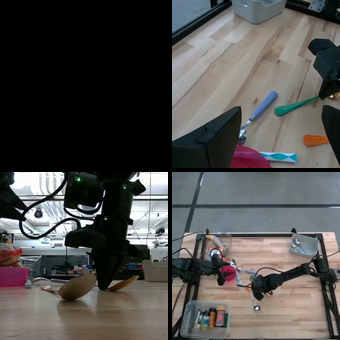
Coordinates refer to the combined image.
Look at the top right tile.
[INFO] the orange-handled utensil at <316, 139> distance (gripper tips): 21.3 centimeters
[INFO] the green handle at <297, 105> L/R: Right
